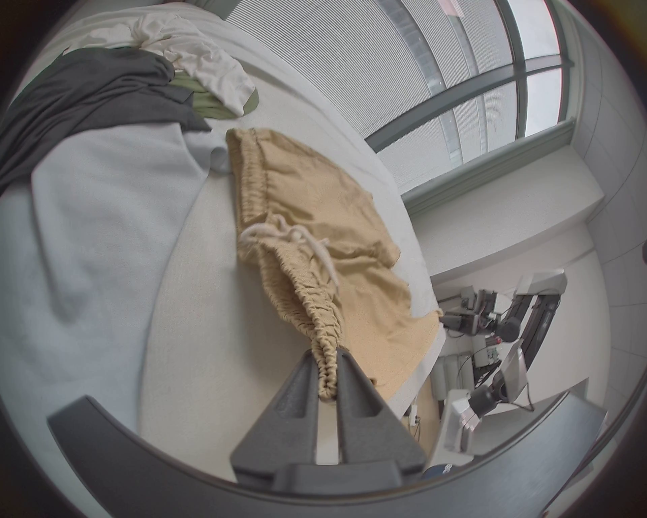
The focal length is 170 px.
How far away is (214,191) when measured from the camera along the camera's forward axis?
0.154 m

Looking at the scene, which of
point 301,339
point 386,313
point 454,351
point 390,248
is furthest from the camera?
point 454,351

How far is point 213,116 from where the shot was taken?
0.170 metres

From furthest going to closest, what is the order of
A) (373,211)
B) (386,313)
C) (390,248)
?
1. (373,211)
2. (390,248)
3. (386,313)

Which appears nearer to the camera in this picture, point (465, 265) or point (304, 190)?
point (304, 190)

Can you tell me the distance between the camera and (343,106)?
3.213 feet

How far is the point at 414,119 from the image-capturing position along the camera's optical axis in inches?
39.59

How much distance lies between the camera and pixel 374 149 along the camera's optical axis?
1.241 meters

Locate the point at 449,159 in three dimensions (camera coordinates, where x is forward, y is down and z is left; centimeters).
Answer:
(133.1, -98.3, -123.3)

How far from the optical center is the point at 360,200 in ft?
1.382

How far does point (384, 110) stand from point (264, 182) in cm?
145.1

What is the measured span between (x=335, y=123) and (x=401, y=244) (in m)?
0.555

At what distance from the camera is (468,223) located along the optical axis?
1565 mm

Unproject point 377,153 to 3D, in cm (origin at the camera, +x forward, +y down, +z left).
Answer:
(127.7, -88.3, -44.6)

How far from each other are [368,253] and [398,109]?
4.770ft

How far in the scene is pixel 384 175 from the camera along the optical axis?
101.3cm

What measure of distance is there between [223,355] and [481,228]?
2.282 metres

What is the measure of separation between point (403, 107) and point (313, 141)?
1272mm

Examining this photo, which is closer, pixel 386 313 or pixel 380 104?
pixel 386 313

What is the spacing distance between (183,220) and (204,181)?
0.053 meters

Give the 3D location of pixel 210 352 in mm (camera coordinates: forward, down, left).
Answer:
(107, 70, 85)

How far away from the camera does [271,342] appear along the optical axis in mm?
149

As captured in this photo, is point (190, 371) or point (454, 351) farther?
point (454, 351)
